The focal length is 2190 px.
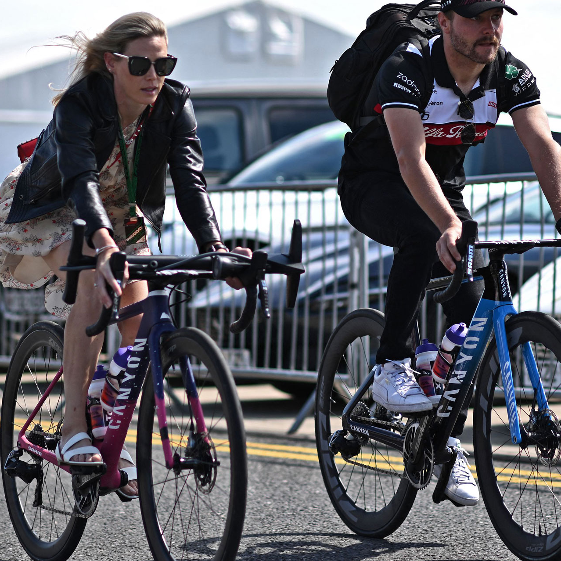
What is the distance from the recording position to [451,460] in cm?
754

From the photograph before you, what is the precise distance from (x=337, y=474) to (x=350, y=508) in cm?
21

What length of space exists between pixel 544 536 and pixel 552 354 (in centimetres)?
60

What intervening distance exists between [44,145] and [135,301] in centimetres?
63

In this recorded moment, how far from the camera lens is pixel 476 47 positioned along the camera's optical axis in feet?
24.2

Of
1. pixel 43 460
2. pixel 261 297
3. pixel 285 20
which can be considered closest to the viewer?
pixel 261 297

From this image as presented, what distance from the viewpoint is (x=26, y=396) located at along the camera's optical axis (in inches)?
328

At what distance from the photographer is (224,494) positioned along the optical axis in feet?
21.8

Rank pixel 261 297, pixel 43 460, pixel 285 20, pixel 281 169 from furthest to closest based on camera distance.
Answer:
pixel 285 20 > pixel 281 169 > pixel 43 460 > pixel 261 297

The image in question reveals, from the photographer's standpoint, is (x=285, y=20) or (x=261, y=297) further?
(x=285, y=20)

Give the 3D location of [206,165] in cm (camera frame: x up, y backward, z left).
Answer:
(122, -2314, 78)

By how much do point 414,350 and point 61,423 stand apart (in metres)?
1.38

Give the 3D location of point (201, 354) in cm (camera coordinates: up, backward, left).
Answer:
(-22, -651, 23)

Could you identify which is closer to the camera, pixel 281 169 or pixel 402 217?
pixel 402 217

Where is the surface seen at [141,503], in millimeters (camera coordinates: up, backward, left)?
(-709, -6954, 443)

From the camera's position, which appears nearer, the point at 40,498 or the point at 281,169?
the point at 40,498

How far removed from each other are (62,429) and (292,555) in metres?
0.95

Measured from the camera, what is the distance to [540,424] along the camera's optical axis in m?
6.90

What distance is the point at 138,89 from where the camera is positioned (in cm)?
734

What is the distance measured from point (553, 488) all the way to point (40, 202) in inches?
80.6

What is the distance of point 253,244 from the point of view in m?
15.5

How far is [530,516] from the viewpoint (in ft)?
23.7

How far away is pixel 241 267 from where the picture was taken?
6.65m
